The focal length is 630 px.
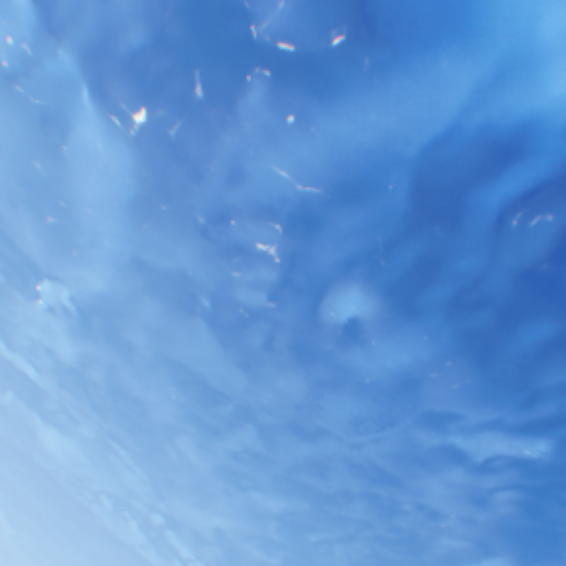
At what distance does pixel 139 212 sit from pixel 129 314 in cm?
366

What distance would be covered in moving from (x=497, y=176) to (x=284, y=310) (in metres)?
5.57

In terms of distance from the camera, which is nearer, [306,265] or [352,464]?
[306,265]

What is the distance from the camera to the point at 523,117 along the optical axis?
8.42 metres

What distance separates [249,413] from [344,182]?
7716 millimetres

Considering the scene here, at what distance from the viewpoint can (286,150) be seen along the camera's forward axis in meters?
11.1

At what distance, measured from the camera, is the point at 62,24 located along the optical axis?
1284 cm

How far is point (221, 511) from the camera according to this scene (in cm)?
2092

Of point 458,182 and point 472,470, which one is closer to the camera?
point 458,182

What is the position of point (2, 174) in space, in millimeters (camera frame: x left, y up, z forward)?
(6630, 2349, 16951)

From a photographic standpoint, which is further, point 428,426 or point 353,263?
point 428,426

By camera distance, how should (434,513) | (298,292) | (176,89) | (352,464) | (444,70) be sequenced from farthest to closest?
(352,464) → (434,513) → (298,292) → (176,89) → (444,70)

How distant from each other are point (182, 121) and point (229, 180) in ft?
4.08

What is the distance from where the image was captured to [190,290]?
14.9 m

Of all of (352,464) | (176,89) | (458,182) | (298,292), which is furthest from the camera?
(352,464)

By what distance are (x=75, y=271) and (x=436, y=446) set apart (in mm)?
10453

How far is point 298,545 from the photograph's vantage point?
18942 mm

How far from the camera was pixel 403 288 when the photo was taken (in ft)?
36.2

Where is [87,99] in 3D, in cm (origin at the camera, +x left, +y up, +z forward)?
(361, 327, 1351)

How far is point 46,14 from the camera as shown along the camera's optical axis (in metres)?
13.0

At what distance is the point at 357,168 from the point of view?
34.1 feet

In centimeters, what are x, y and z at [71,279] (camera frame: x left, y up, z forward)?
(551, -11, 1787)

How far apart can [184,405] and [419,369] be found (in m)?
8.57
